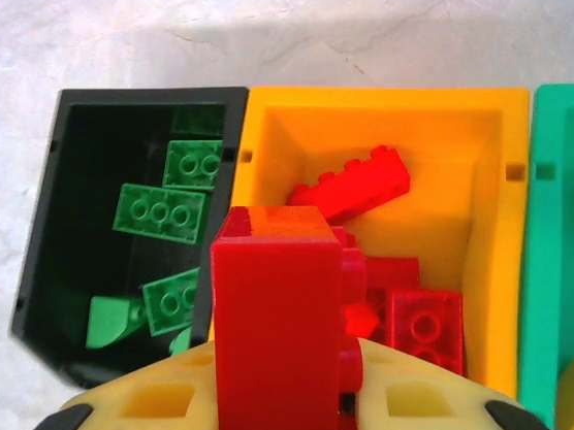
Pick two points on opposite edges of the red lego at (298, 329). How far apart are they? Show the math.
Physical size ≈ 1.8 cm
Edge pixels: (215, 331), (344, 328)
Size in pixels = sqrt((344 - 215)^2 + (331 - 328)^2) = 129 px
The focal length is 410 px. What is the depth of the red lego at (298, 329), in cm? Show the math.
Depth = focal length * physical size / size in pixels = 410 * 1.8 / 129 = 5.7 cm
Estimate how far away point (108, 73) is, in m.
0.329
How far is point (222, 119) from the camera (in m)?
0.220
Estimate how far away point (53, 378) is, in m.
0.300
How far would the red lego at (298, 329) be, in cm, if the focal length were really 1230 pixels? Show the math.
Depth = focal length * physical size / size in pixels = 1230 * 1.8 / 129 = 17.2 cm
